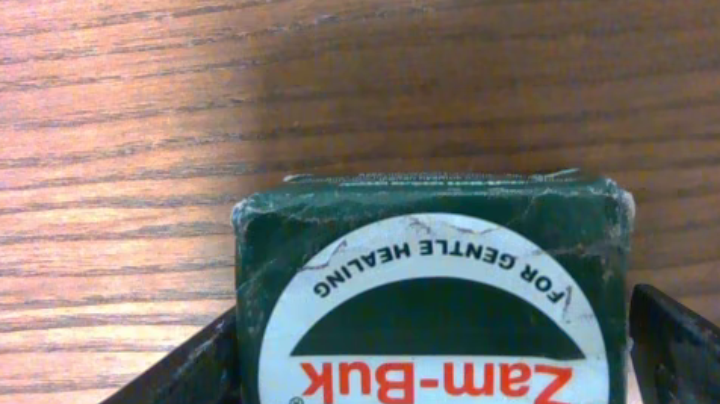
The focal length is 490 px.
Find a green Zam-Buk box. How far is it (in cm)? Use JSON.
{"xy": [430, 283], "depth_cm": 7.2}
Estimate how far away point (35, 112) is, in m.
0.103
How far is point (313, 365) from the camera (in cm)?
7.3
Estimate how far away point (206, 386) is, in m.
0.070
